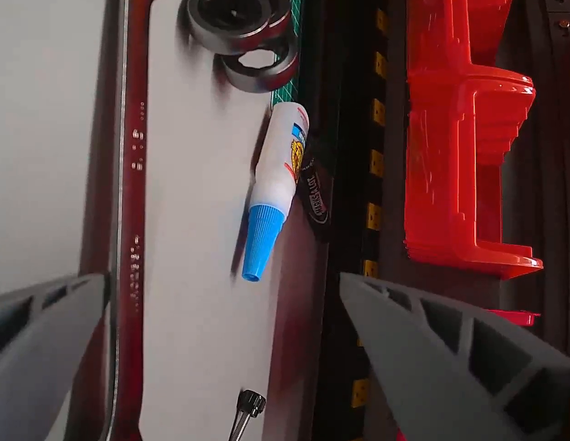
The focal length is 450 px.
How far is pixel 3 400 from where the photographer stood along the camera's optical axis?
0.067 metres

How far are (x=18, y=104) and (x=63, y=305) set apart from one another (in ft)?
0.148

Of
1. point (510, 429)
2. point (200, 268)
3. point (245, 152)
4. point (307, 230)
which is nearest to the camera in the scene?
point (510, 429)

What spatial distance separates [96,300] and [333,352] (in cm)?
43.0

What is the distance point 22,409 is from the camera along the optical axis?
0.242ft

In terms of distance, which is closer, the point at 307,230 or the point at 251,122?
the point at 251,122

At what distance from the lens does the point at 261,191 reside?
0.770ft

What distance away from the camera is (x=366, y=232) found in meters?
0.520

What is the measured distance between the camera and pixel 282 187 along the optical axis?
0.237m

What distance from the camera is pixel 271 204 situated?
233 millimetres

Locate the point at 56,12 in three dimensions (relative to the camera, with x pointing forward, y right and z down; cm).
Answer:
(9.4, -5.5, -5.0)

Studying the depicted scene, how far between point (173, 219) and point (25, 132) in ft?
0.247

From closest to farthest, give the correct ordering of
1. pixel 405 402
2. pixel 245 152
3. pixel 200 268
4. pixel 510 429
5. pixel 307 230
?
pixel 510 429
pixel 405 402
pixel 200 268
pixel 245 152
pixel 307 230

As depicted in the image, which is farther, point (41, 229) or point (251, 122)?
point (251, 122)

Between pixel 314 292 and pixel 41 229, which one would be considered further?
pixel 314 292

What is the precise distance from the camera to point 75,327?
3.67 inches

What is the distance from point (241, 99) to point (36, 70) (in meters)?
0.138

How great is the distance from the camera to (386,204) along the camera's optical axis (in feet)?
1.803

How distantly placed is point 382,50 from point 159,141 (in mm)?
496

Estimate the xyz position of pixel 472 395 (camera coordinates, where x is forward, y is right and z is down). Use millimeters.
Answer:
(79, 32, 30)

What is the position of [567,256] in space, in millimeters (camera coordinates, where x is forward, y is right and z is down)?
(396, 250, 34)

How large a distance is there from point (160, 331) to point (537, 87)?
1.418ft

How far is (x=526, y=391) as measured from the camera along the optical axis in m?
0.076
